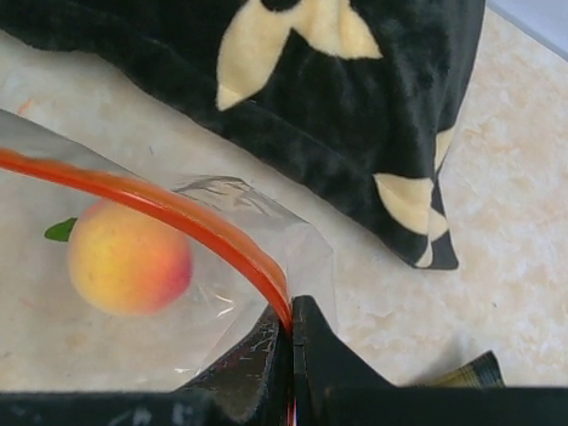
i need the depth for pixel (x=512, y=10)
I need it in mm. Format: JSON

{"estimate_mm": 586}

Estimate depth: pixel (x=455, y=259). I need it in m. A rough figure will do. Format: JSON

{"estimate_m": 0.44}

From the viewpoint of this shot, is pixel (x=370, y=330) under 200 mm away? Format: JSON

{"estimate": false}

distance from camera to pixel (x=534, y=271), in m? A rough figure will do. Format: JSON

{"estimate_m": 0.49}

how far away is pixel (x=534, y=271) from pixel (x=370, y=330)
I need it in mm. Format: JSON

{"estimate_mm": 212}

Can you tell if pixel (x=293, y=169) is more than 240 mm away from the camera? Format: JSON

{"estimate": true}

